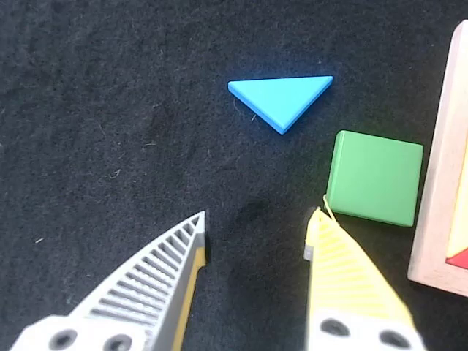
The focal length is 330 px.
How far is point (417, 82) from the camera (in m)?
0.155
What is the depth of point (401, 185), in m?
0.138
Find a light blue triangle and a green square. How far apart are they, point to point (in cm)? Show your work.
Light blue triangle: at (281, 99), depth ≈ 15.1 cm
Green square: at (373, 176), depth ≈ 13.9 cm
Difference in the image plane ≈ 5.0 cm
Depth difference = 15.1 - 13.9 = 1.2 cm
Distance = √(difference in the image plane² + depth difference²) = √(5.0² + 1.2²) = 5.1 cm
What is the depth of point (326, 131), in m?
0.154
